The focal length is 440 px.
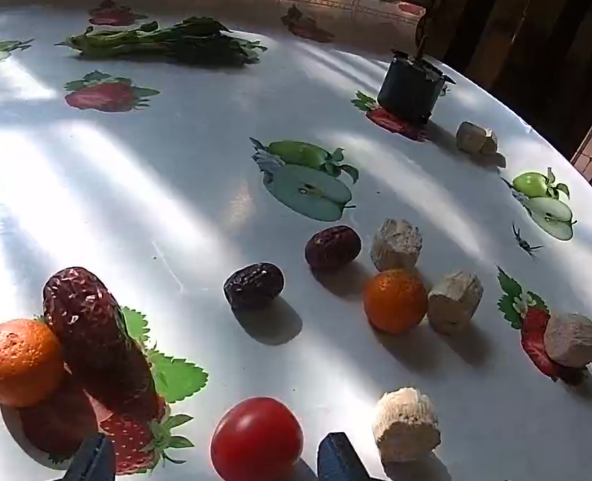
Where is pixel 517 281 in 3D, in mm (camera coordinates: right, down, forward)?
(159, 22, 282)

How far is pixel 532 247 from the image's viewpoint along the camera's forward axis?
1.059ft

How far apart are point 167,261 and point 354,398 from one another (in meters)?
0.107

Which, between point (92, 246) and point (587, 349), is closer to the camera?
point (92, 246)

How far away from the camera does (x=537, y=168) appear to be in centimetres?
42.0

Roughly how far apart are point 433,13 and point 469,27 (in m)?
0.149

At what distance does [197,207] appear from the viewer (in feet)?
0.769

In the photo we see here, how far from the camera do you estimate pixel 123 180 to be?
236 millimetres

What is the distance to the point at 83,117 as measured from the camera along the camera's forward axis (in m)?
0.278

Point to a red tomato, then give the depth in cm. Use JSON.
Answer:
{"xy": [257, 441], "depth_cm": 12.5}

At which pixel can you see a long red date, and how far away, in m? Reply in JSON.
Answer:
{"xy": [96, 340], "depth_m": 0.139}

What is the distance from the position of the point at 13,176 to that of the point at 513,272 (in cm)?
33.5

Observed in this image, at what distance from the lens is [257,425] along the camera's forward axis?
12.7cm

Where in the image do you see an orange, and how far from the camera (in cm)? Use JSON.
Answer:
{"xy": [20, 361], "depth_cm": 11.9}

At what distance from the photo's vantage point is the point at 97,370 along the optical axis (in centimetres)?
14.5

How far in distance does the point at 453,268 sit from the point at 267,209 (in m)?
0.123

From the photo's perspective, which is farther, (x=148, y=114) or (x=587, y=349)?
(x=148, y=114)

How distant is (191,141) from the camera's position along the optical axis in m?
0.284

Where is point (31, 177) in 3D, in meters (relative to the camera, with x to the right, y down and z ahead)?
(-0.151, -0.044, 0.220)

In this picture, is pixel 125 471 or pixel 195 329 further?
pixel 195 329
